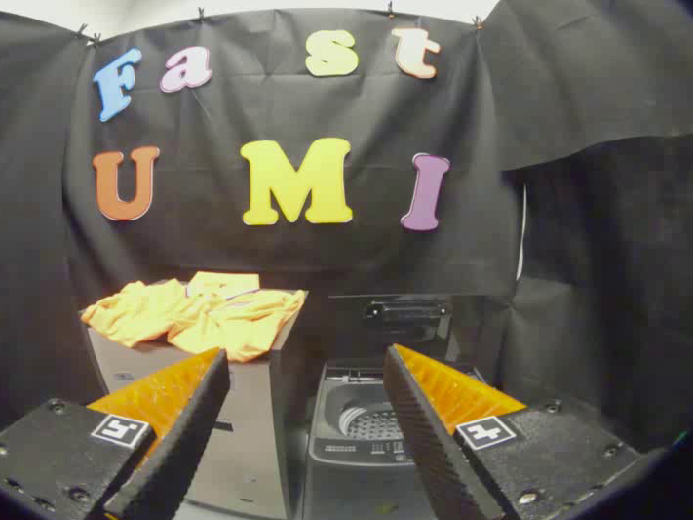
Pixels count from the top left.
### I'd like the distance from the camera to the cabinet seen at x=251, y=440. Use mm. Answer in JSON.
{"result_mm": 467}

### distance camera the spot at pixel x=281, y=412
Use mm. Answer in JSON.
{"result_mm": 451}

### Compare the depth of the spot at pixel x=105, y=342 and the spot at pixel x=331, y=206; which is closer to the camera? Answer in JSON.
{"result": "spot at pixel x=105, y=342"}

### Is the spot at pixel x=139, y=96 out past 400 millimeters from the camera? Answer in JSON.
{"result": true}

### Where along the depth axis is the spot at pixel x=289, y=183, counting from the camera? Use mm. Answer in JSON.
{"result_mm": 965}

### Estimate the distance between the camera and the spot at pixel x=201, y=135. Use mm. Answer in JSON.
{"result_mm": 903}

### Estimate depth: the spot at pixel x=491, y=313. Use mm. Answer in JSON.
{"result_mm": 1015}

